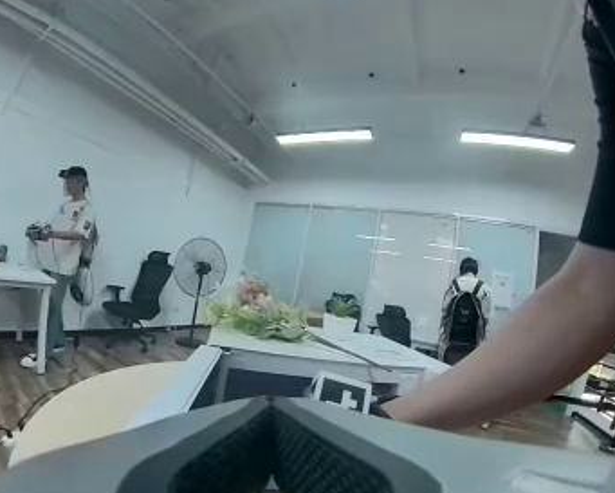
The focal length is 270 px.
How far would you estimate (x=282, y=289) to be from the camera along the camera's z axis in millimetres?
4716

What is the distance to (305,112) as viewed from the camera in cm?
423.6

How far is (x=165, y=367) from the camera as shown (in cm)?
73.0

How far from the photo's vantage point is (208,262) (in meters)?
3.751

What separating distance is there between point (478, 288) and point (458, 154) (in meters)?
2.607

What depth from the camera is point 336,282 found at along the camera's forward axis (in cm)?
441.0

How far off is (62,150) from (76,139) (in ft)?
0.691

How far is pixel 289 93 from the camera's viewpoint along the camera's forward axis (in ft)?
13.221

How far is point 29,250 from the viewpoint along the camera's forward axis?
180.2cm

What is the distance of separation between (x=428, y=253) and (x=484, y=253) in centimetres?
82.7

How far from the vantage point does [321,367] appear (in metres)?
0.370

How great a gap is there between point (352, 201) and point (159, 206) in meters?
3.048

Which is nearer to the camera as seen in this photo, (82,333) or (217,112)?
(82,333)

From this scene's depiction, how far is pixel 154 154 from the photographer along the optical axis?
3.283 metres

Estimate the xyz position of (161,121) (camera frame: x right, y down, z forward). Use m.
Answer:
(-1.994, -1.789, 3.329)

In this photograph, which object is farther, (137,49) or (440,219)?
(440,219)

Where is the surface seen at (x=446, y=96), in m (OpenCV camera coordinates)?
(1.893, -2.033, 3.312)

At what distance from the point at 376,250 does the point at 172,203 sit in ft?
10.448

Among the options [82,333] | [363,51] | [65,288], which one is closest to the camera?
[65,288]

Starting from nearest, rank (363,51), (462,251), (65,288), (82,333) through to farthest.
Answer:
(65,288)
(82,333)
(363,51)
(462,251)

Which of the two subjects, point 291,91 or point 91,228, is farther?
point 291,91

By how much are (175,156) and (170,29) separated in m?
1.747

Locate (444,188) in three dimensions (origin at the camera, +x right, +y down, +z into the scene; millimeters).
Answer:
(2152, -922, 4077)
